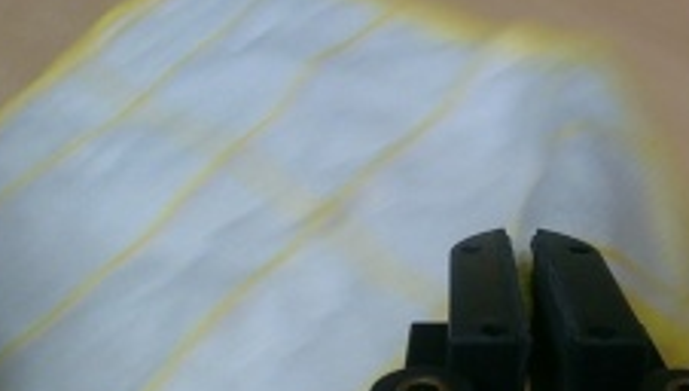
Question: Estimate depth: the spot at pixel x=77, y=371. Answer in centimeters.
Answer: Approximately 18.2 cm

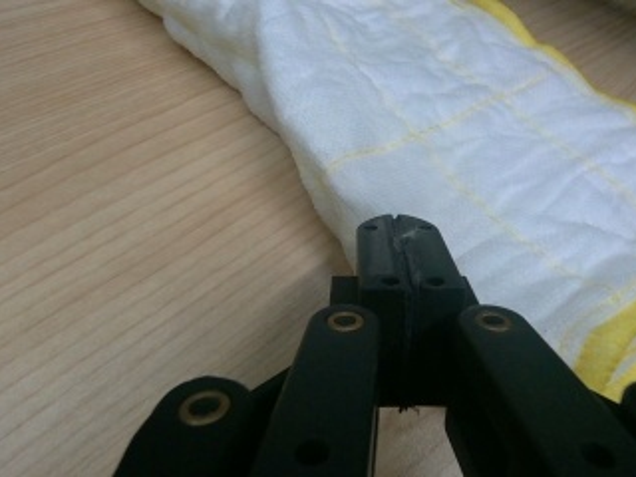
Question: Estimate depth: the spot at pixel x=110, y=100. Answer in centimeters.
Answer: Approximately 16.0 cm

